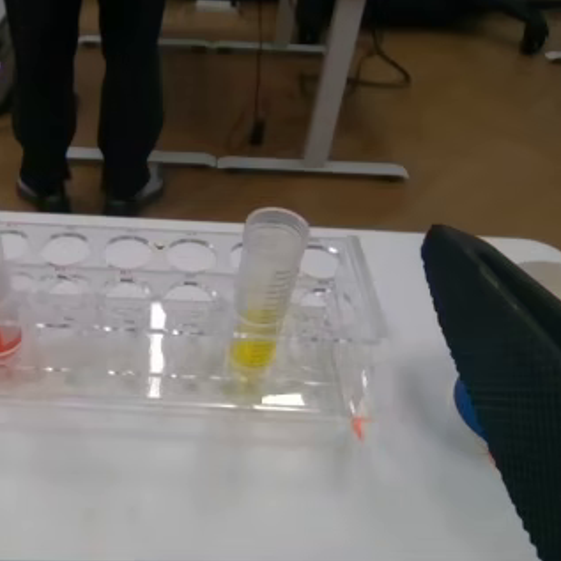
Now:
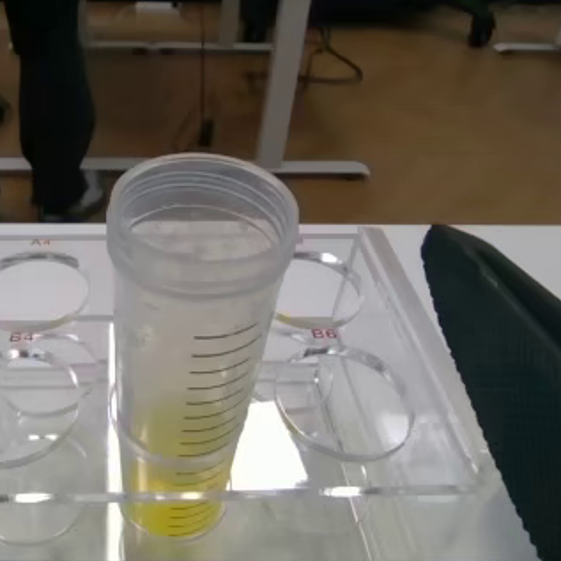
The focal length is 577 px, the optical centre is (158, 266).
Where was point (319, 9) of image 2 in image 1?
[373, 14]
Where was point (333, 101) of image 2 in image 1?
[380, 105]
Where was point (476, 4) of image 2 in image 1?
[529, 12]
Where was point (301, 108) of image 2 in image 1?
[349, 111]
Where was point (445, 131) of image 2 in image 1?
[486, 138]
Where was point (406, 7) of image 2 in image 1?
[460, 13]
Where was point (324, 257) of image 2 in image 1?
[327, 250]
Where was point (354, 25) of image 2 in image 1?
[407, 29]
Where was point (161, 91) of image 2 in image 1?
[218, 89]
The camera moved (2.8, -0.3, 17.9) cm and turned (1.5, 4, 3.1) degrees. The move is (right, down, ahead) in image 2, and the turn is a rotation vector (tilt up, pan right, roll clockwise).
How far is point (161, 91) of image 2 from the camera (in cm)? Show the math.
In image 1: (218, 89)
Lens distortion: small
With the camera's turn undone = (218, 89) rotated by (-1.5, -4, -3.1) degrees = (168, 104)
Parallax in y = 104 - 91 = 13 px
Pixels from centre = 104 - 266 = -162 px
Depth = (focal length · move down - pixels from centre · move ahead) / parallax = (577 · (-0.3) - (-162) · 17.9) / 13 = (-173.1 - (-2899.8)) / 13 = 2726.7 / 13 = 209.7 cm
